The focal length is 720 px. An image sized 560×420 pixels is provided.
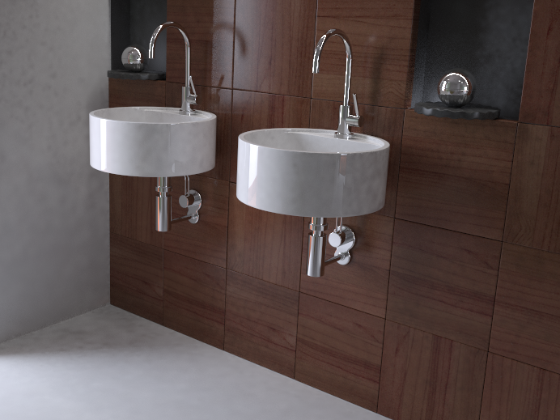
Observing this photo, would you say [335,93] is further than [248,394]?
No

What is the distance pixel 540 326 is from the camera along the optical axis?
1.92 m

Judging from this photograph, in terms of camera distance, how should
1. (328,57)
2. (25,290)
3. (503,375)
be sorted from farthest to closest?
(25,290), (328,57), (503,375)

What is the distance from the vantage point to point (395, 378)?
2212 millimetres

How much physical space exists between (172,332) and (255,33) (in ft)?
3.89

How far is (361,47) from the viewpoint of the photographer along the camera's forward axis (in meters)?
2.08

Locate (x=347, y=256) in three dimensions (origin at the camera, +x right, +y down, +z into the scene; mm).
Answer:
(207, 144, 2222)

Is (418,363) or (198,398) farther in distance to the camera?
(198,398)

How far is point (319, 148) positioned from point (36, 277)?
1234mm

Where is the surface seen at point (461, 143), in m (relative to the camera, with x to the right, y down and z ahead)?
(0.49, -0.18, 1.95)

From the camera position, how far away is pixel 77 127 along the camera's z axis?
8.77ft

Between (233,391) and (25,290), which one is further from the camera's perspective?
(25,290)

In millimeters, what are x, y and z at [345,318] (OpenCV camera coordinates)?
(204, 341, 2282)

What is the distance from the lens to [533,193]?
6.12 feet

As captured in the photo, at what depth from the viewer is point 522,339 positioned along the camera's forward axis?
76.9 inches

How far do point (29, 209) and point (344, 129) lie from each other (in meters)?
1.22

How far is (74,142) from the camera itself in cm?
268

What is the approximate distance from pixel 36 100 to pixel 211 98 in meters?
0.63

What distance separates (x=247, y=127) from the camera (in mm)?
2380

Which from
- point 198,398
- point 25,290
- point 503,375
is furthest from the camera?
point 25,290

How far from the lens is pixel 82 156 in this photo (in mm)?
2716

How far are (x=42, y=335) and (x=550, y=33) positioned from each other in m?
2.00

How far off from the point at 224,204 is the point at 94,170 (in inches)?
24.4
